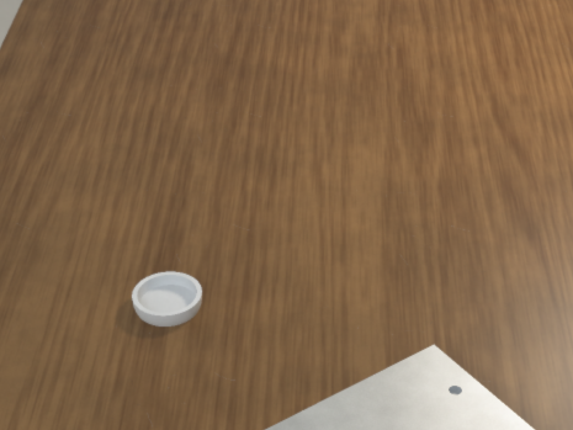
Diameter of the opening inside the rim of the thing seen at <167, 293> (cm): 4.5
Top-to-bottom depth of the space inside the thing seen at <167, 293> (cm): 0.9
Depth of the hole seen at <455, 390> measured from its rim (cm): 0.3
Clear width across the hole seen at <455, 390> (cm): 0.9
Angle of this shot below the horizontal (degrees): 36
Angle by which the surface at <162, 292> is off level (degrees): 1
